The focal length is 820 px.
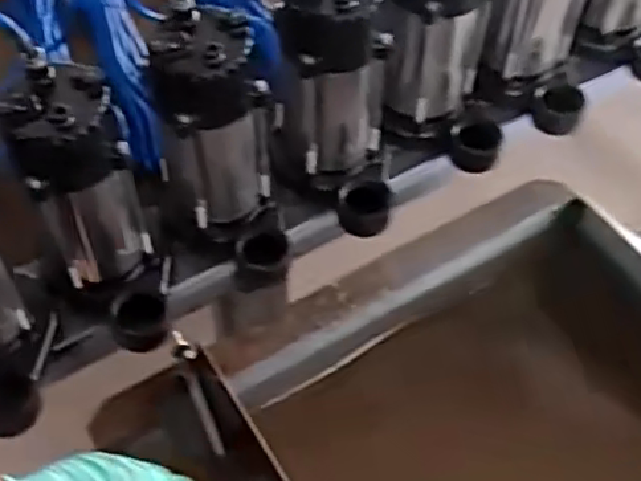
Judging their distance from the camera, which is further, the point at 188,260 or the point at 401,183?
the point at 401,183

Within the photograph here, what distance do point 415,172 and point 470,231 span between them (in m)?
0.11

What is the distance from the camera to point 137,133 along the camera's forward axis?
79.8cm

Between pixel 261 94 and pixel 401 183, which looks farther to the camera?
pixel 401 183

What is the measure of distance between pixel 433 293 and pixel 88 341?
0.35 metres

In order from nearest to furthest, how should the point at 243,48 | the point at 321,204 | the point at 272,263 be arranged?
the point at 243,48 → the point at 272,263 → the point at 321,204

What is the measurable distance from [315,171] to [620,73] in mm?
412

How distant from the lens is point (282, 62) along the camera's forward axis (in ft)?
2.36

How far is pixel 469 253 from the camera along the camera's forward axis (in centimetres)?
85.5

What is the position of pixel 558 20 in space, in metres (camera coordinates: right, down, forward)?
(0.258, -0.240, 0.912)

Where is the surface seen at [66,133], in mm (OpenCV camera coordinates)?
(-193, -82, 610)

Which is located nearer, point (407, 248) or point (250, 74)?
point (250, 74)

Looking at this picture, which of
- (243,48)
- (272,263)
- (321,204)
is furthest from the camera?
(321,204)

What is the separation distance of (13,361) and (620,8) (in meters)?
0.79

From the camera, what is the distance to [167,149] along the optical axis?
82.5 cm

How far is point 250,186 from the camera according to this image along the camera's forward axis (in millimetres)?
921

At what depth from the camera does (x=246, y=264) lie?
78.5 cm

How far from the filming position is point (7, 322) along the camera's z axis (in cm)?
72.4

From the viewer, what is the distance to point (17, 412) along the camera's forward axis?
2.291 ft

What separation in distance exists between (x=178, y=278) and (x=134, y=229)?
70 millimetres

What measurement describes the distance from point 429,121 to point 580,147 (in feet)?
3.85

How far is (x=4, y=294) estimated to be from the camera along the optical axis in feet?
2.33

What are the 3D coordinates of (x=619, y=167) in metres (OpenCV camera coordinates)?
(0.701, -0.172, 1.985)
